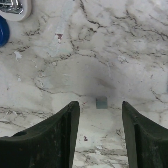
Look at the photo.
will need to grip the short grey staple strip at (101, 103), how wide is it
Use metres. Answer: 0.013 m.
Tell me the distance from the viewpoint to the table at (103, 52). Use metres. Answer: 0.147 m.
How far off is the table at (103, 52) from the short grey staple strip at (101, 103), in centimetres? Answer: 5.7 cm.
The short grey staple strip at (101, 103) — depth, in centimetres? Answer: 17.1 cm.
